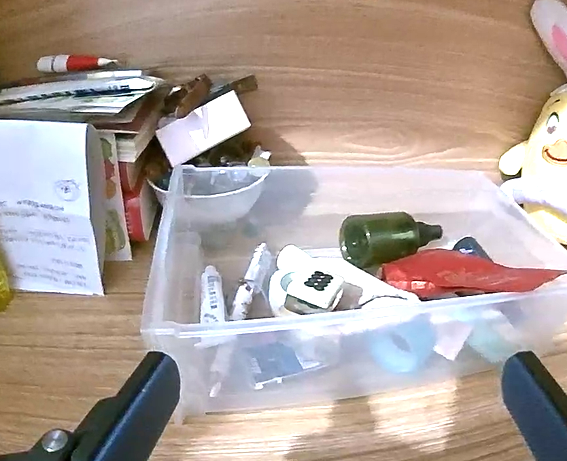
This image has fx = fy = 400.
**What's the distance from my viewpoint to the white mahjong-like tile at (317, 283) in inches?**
9.0 inches.

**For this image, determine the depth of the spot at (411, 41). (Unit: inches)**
14.0 inches.

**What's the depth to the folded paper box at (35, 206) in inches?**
9.6 inches.

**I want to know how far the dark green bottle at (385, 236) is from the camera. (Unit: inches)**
11.5 inches.

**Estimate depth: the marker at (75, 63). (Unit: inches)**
12.4 inches.

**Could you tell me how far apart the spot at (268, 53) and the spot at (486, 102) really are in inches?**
9.7 inches.

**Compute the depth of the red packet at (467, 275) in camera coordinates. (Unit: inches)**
9.4 inches.

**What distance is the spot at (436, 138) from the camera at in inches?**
16.4 inches.

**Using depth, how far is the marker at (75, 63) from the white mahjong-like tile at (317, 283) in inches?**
11.7 inches.

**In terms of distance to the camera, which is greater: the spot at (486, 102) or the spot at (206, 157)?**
The spot at (486, 102).

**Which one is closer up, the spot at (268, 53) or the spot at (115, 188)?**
The spot at (115, 188).

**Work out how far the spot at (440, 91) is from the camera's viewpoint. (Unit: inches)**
15.2 inches.

